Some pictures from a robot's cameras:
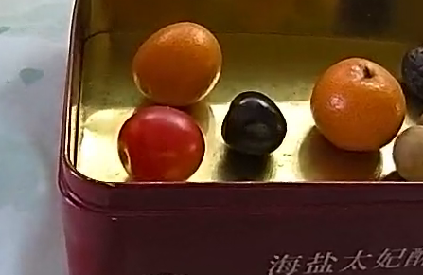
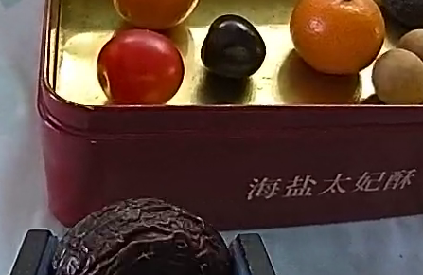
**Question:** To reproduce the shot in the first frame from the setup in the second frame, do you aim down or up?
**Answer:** up

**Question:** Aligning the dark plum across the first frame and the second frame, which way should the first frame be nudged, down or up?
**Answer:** up

